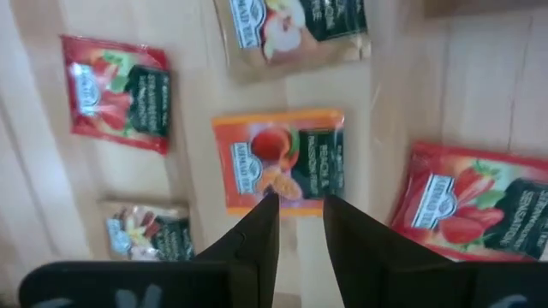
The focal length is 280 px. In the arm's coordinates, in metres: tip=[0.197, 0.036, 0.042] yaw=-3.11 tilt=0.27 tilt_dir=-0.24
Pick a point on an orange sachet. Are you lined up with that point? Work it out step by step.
Orange sachet: pixel (278, 161)
Where the gripper would land: (318, 163)
Gap right in the picture ≈ -0.023 m
Gap up in the picture ≈ 0.001 m
Picture right, in the arm's axes = (cos(yaw), sin(yaw)) = (cos(-3.11), sin(-3.11)) = (-1.000, -0.032)
Picture up, in the arm's axes = (-sin(yaw), cos(yaw)) = (0.032, -1.000)
Move = gap right * picture right + gap up * picture up = -0.023 * (-1.000, -0.032) + 0.001 * (0.032, -1.000) = (0.023, 0.000) m
New position = tip + move = (0.197, 0.036) + (0.023, 0.000) = (0.220, 0.036) m
Length of the move = sqrt(0.023^2 + 0.000^2) = 0.023 m
Lined up (within 0.02 m)? 0.023 >= 0.02, so no
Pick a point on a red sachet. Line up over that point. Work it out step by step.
Red sachet: pixel (121, 92)
Where the gripper would land: (318, 163)
Gap right in the picture ≈ -0.124 m
Gap up in the picture ≈ 0.038 m
Picture right, in the arm's axes = (cos(yaw), sin(yaw)) = (cos(-3.11), sin(-3.11)) = (-1.000, -0.032)
Picture up, in the arm's axes = (-sin(yaw), cos(yaw)) = (0.032, -1.000)
Move = gap right * picture right + gap up * picture up = -0.124 * (-1.000, -0.032) + 0.038 * (0.032, -1.000) = (0.125, -0.034) m
New position = tip + move = (0.197, 0.036) + (0.125, -0.034) = (0.322, 0.002) m
Length of the move = sqrt(0.125^2 + (-0.034)^2) = 0.130 m
Lined up before moving (within 0.02 m)? 0.130 >= 0.02, so no
